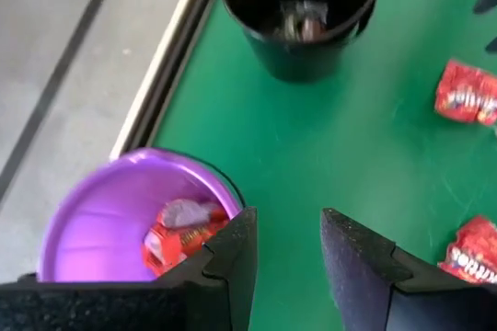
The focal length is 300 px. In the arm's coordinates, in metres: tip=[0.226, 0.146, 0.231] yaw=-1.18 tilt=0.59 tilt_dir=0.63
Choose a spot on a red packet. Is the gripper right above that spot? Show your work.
Red packet: at (478, 95)
Spot straight below the gripper: (307, 231)
Gap right in the picture ≈ 0.189 m
Gap up in the picture ≈ 0.141 m
Picture right, in the arm's axes = (cos(yaw), sin(yaw)) = (cos(-1.18), sin(-1.18)) = (0.381, -0.925)
Picture up, in the arm's axes = (-sin(yaw), cos(yaw)) = (0.925, 0.381)
Move = gap right · picture right + gap up · picture up = 0.189 · (0.381, -0.925) + 0.141 · (0.925, 0.381) = (0.202, -0.121) m
New position = tip + move = (0.226, 0.146) + (0.202, -0.121) = (0.428, 0.025) m
Length of the move = √(0.202² + (-0.121)²) = 0.235 m
Lined up (within 0.02 m)? 0.235 ≥ 0.02, so no
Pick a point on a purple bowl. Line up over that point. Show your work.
Purple bowl: at (104, 220)
Spot straight below the gripper: (307, 231)
Gap right in the picture ≈ -0.180 m
Gap up in the picture ≈ 0.009 m
Picture right, in the arm's axes = (cos(yaw), sin(yaw)) = (cos(-1.18), sin(-1.18)) = (0.381, -0.925)
Picture up, in the arm's axes = (-sin(yaw), cos(yaw)) = (0.925, 0.381)
Move = gap right · picture right + gap up · picture up = -0.180 · (0.381, -0.925) + 0.009 · (0.925, 0.381) = (-0.060, 0.170) m
New position = tip + move = (0.226, 0.146) + (-0.060, 0.170) = (0.166, 0.316) m
Length of the move = √((-0.060)² + 0.170²) = 0.180 m
Lined up to begin with (within 0.02 m)? 0.180 ≥ 0.02, so no
